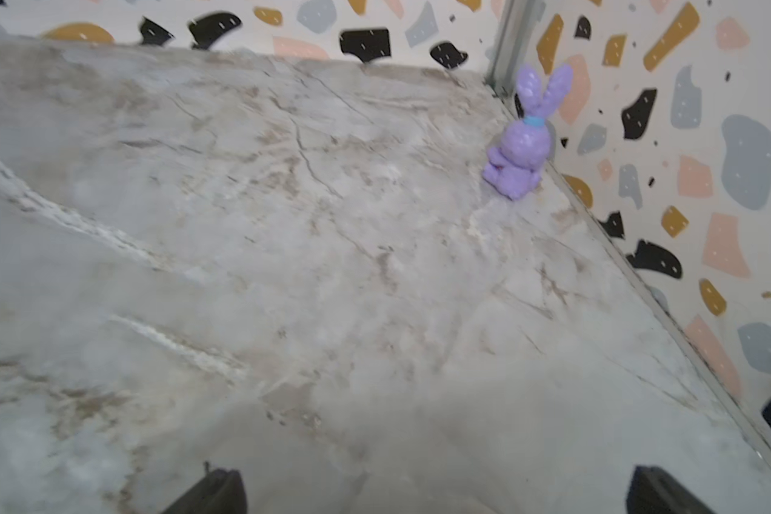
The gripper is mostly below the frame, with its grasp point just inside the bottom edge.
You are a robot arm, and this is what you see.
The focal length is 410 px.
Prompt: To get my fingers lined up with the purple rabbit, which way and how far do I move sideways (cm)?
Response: right by 5.4 cm

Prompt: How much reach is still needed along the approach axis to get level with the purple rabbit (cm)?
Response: 22.9 cm

